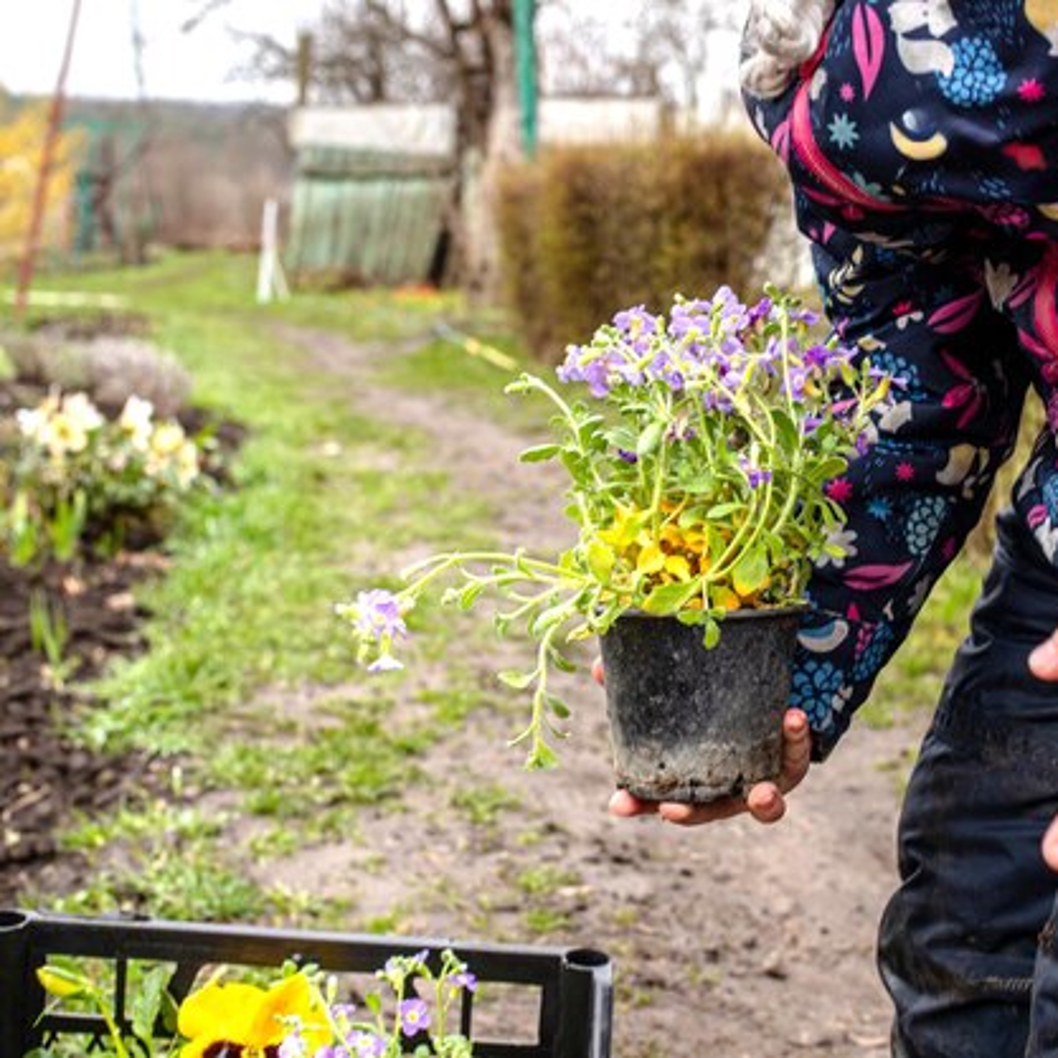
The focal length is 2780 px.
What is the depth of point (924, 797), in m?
1.33
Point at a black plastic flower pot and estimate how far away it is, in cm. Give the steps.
Pixel: (698, 704)
Opposite edges: (617, 782), (803, 610)
Apparent size = √((803 - 617)² + (782 - 610)²) = 253 px
True size ≈ 11.0 cm
Distance from the camera = focal length · true size / apparent size = 2780 · 11.0 / 253 = 120.9 cm
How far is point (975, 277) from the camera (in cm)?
126.7
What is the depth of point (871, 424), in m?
1.27
